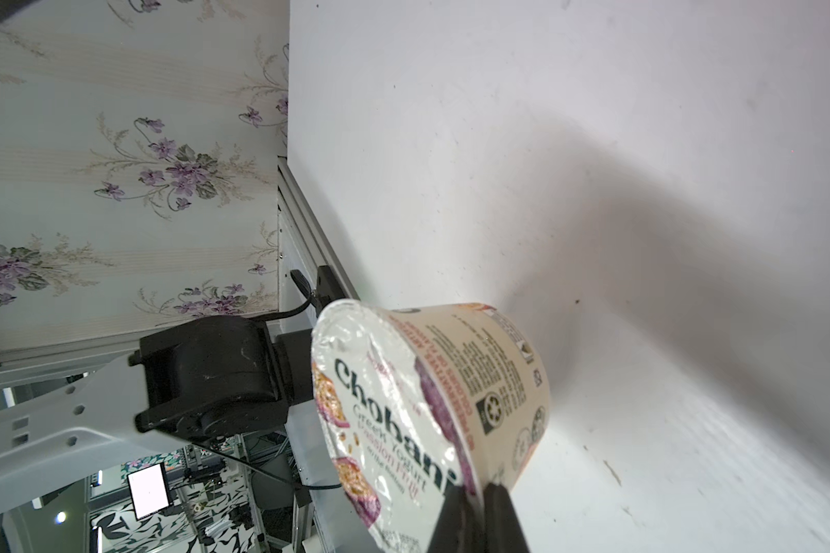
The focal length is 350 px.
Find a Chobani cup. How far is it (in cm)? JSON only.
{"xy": [430, 382], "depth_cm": 8.6}
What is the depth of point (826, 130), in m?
0.080
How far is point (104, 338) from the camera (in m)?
0.509
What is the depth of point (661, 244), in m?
0.111
